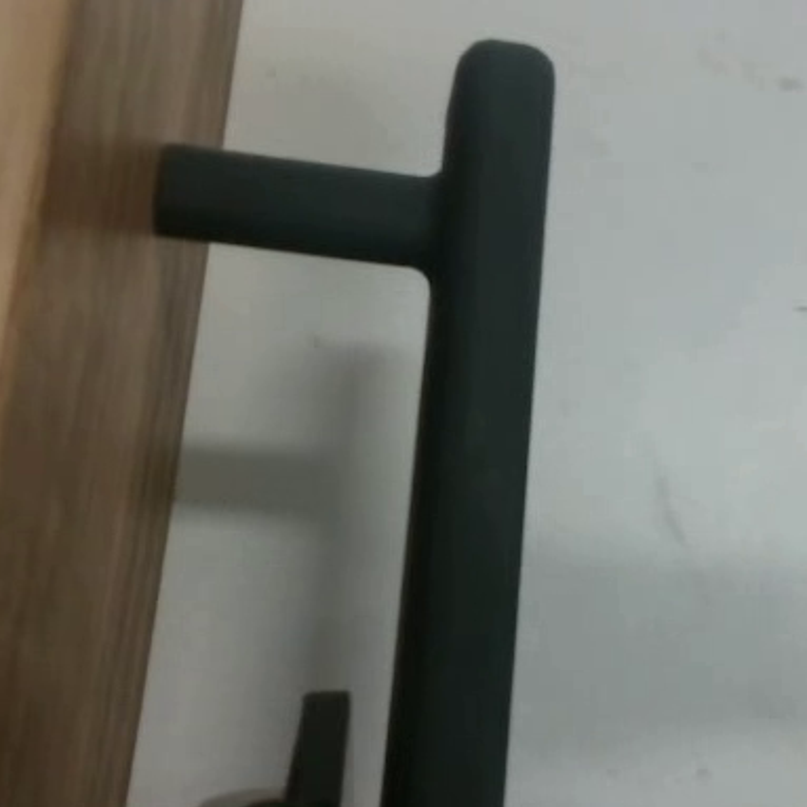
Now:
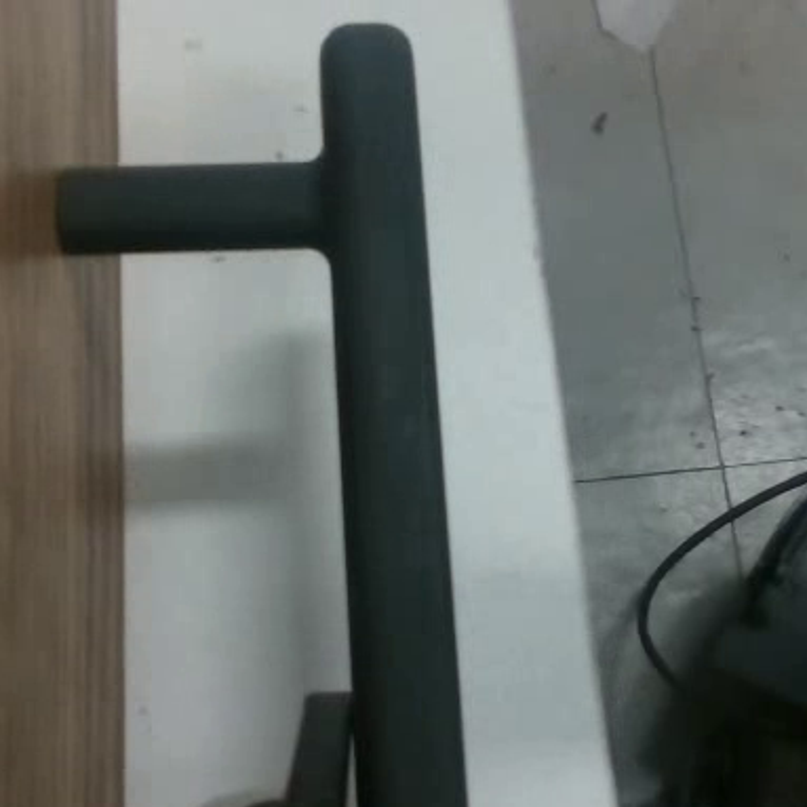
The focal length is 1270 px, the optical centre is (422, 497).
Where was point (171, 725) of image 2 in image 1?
[731, 782]
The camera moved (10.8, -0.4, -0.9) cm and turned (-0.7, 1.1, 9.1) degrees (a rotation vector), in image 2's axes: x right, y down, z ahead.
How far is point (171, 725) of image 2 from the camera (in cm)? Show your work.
Same point in image 1: (731, 782)
Lens distortion: small
With the camera's turn undone = (731, 782) rotated by (0.7, -1.1, -9.1) degrees = (744, 714)
Parallax in x = 744 - 171 = 573 px
Pixels from centre = 744 - 422 = 322 px
Depth = (focal length · move right - pixels from centre · move ahead) / parallax = (1270 · 10.8 - 322 · (-0.9)) / 573 = (13716 - (-289.8)) / 573 = 14005.8 / 573 = 24.4 cm
